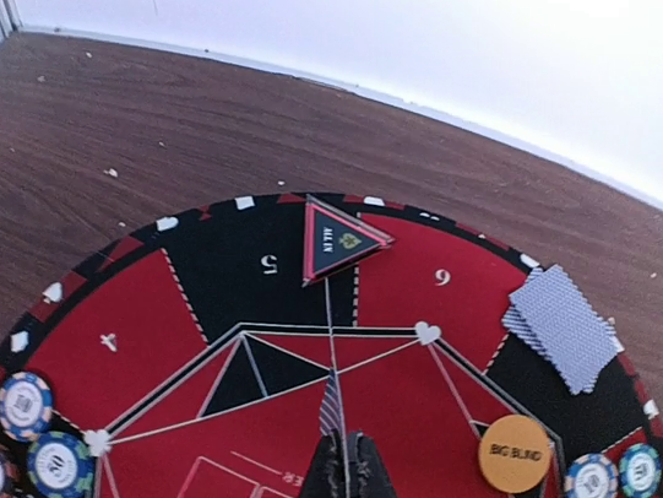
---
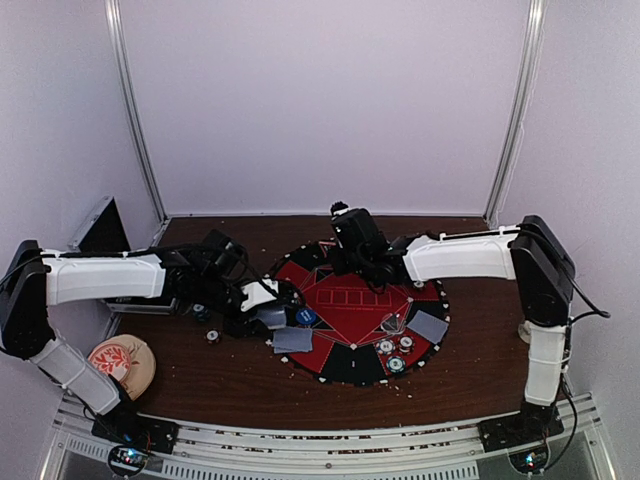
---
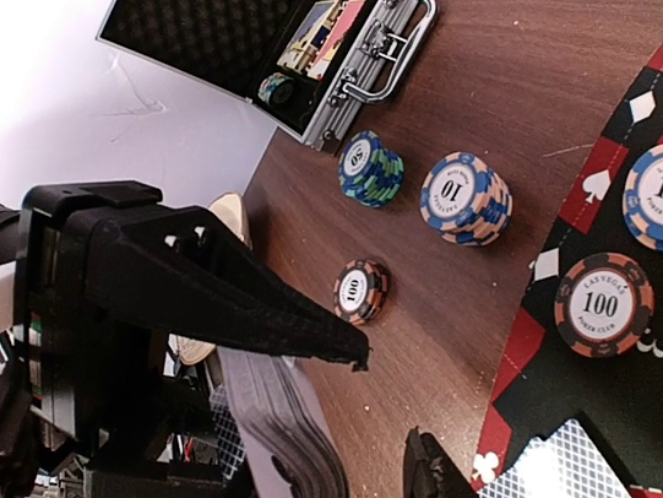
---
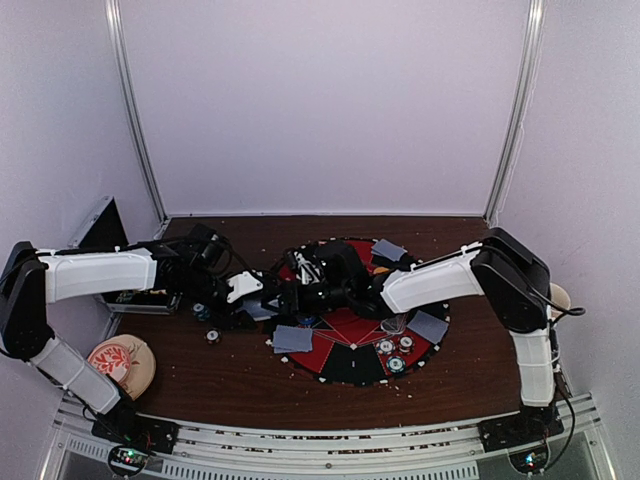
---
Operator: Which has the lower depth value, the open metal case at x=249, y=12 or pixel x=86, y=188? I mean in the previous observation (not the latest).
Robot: Pixel x=86, y=188
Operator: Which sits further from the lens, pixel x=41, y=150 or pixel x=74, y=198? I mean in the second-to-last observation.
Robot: Pixel x=41, y=150
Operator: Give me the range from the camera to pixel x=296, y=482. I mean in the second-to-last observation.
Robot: 3.2 inches
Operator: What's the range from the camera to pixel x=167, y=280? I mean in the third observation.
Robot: 3.7 inches
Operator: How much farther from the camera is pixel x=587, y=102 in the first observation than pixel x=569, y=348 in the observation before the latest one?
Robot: 6.9 inches
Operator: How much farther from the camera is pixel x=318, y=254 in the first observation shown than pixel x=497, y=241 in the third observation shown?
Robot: 3.0 inches
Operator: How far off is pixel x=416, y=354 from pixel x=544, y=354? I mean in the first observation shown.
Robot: 3.6 inches
